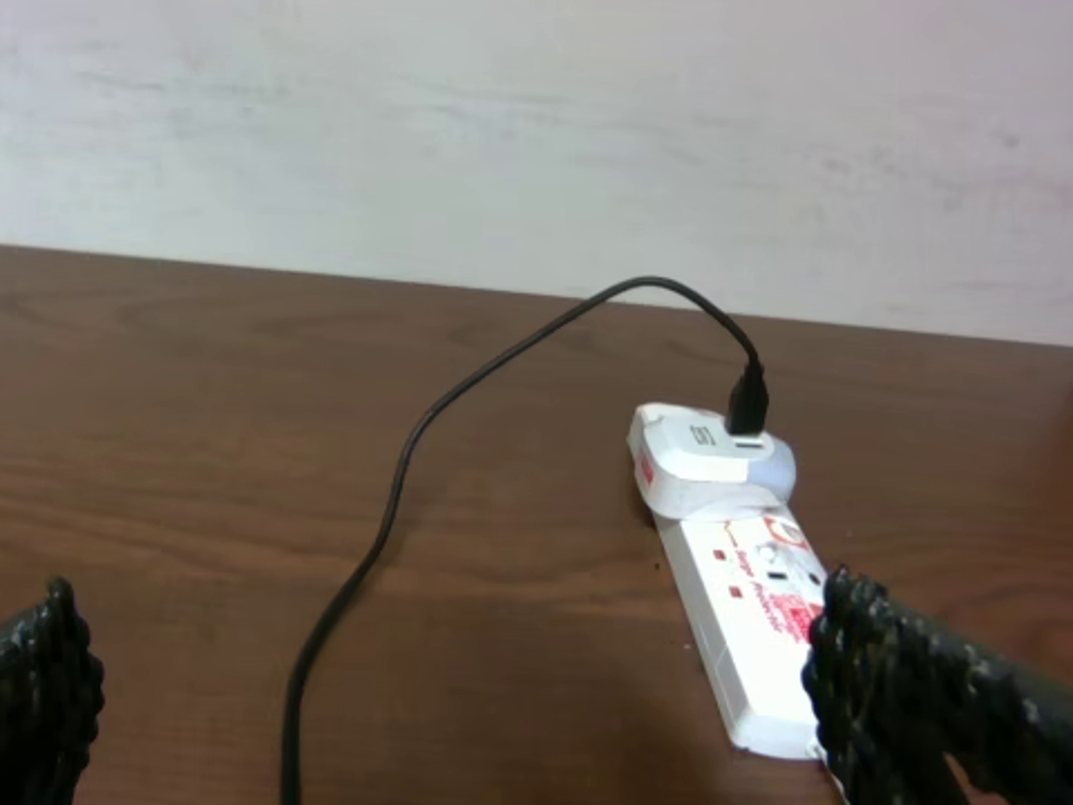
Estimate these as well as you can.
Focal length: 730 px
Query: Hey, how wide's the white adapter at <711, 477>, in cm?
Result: Around 6.4 cm, I'd say.
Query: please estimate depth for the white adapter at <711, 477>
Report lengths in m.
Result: 0.331 m or so.
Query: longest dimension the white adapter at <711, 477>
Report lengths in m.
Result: It measures roughly 0.153 m.
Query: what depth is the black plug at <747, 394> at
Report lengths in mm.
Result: It's roughly 339 mm from the lens.
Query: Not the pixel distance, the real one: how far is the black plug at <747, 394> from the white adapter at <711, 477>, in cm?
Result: About 4.4 cm apart.
